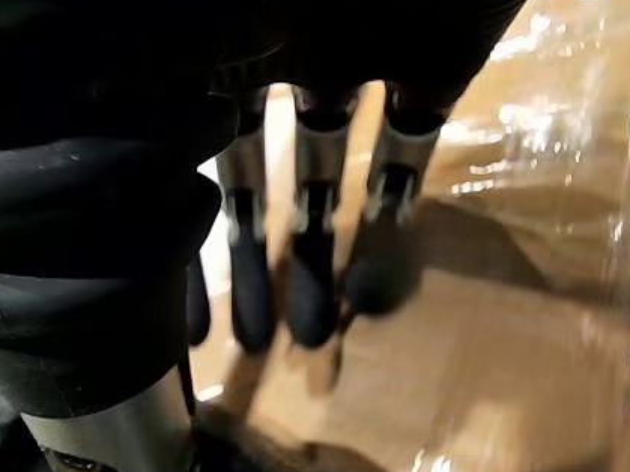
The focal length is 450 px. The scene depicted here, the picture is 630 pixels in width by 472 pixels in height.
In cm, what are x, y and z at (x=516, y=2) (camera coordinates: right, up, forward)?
(3.2, 3.7, 8.0)

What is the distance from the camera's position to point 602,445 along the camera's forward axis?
130 millimetres

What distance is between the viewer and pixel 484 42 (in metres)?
0.095

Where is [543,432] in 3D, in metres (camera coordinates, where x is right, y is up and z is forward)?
(0.075, -0.065, 0.159)

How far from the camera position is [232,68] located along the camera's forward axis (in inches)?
3.75

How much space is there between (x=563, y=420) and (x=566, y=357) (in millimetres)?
38

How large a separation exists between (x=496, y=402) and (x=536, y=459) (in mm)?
35

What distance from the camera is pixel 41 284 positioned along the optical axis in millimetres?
66

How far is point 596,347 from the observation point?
6.00 inches

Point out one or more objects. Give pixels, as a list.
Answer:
- film-wrapped cardboard [456,397]

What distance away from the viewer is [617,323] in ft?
0.489

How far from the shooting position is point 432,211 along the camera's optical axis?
23.4cm

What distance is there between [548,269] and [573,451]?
0.082 meters

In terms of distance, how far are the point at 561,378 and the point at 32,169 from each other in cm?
17.8

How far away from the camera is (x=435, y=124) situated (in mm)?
136
